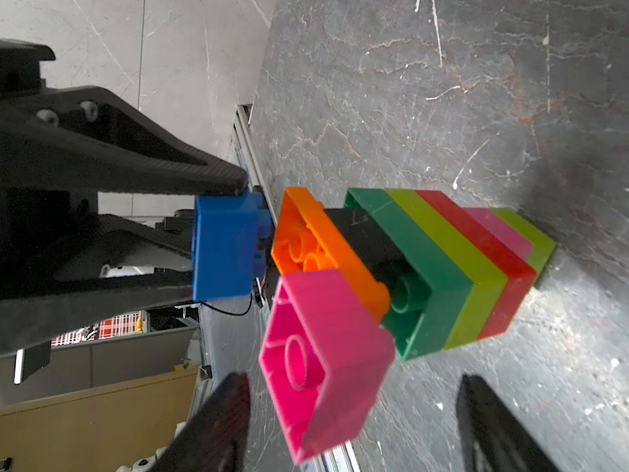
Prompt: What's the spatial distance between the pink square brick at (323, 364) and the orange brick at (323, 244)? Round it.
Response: about 5 centimeters

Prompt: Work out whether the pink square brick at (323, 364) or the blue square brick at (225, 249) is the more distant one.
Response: the blue square brick

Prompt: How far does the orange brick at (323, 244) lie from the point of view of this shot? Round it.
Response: about 12 centimeters

